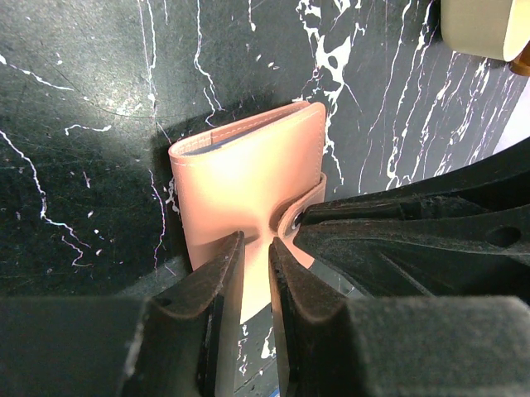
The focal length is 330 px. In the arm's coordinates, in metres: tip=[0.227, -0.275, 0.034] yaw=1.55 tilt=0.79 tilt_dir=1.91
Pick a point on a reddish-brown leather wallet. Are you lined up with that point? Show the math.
Reddish-brown leather wallet: pixel (247, 174)
Spot straight below the gripper: (253, 240)
Error right in the image ≈ -0.003 m
Error up in the image ≈ 0.037 m
Image right, in the arm's axes = (cos(yaw), sin(yaw)) = (cos(1.55), sin(1.55)) = (0.021, 1.000)
Image up, in the arm's axes = (-sin(yaw), cos(yaw)) = (-1.000, 0.021)
Move = error right · image right + error up · image up = -0.003 · (0.021, 1.000) + 0.037 · (-1.000, 0.021) = (-0.037, -0.002) m
New position = tip + move = (0.227, -0.275) + (-0.037, -0.002) = (0.190, -0.277) m
Length of the move = √((-0.037)² + (-0.002)²) = 0.037 m
Lined up (within 0.02 m)? 0.037 ≥ 0.02, so no
